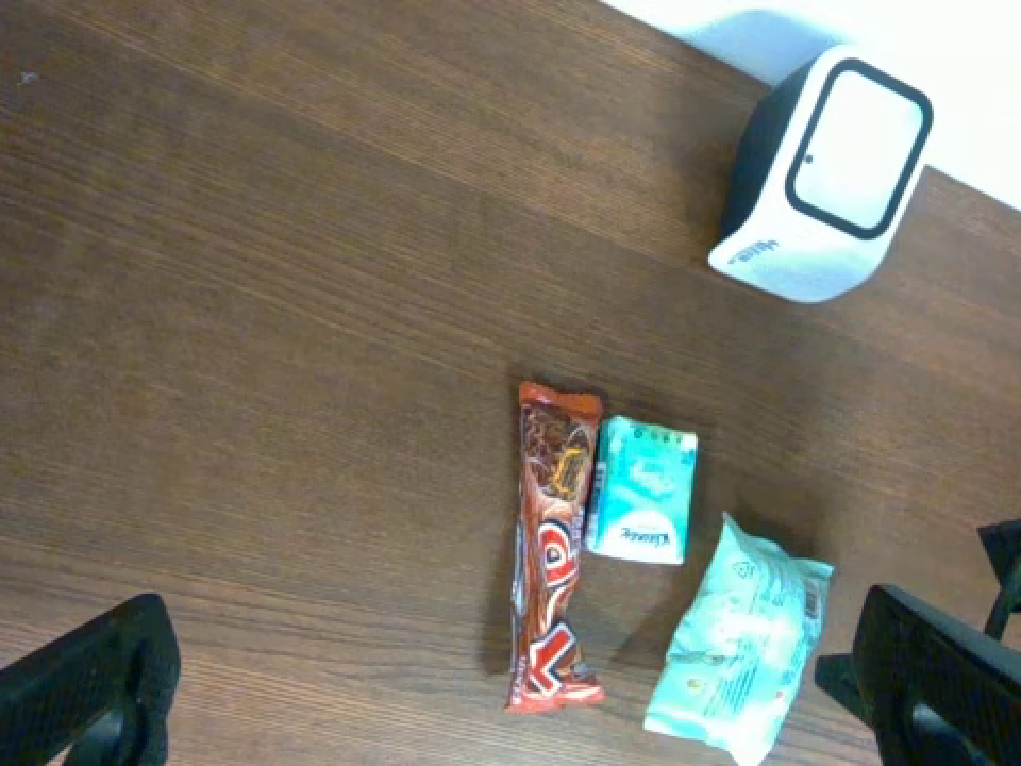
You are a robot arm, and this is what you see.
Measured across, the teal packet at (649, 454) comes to 5.6 centimetres.
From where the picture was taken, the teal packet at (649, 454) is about 38.1 centimetres away.
